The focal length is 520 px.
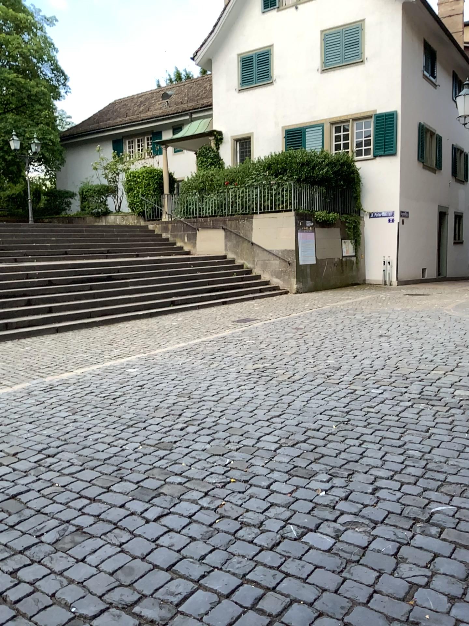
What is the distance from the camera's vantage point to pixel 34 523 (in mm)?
2805

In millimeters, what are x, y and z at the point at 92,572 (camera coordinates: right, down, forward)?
(-642, 1173, 2334)

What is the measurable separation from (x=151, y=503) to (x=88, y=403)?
222 cm

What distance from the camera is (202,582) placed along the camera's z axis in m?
2.23

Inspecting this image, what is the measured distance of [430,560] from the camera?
231 cm

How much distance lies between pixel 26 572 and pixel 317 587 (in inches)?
51.6

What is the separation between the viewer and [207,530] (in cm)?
262

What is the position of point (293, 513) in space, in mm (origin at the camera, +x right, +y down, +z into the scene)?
(304, 1068, 2740)

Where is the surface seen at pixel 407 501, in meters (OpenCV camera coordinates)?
(0.93, 1.03, 2.81)

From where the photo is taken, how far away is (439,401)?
174 inches

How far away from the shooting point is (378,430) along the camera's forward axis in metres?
3.84

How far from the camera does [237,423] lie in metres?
4.15

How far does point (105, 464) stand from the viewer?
3496 mm

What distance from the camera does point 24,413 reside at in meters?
4.73

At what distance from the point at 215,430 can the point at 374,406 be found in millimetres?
1384

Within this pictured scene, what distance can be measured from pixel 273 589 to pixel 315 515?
614 millimetres
